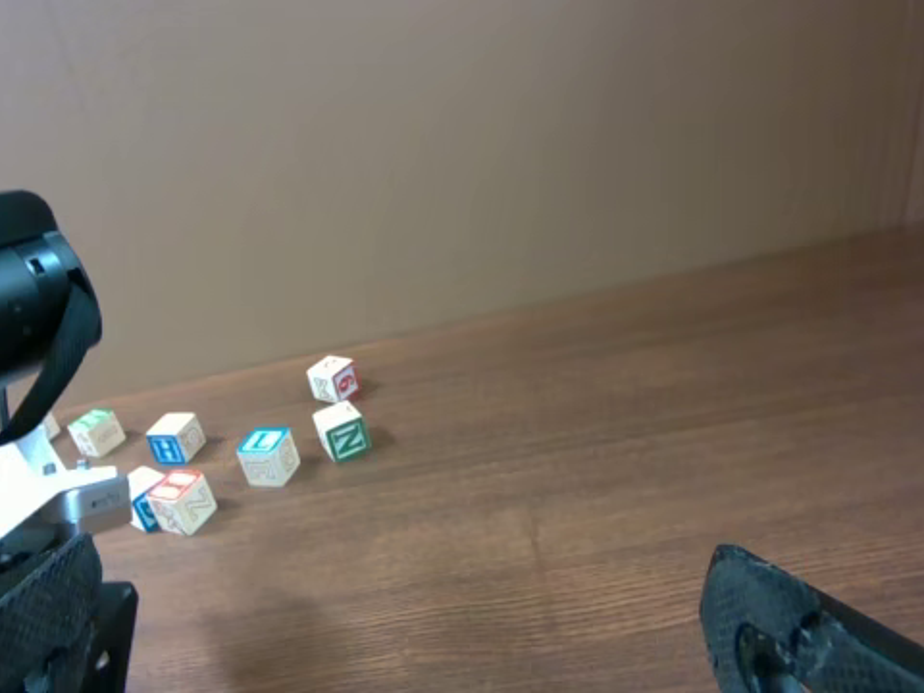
On which side of the pale wooden cube at pixel (333, 374) does the gripper appear in the picture, right or left?
right
is the robot's hand on the left or right of the airplane cube at pixel (268, 459) in this shot?
right
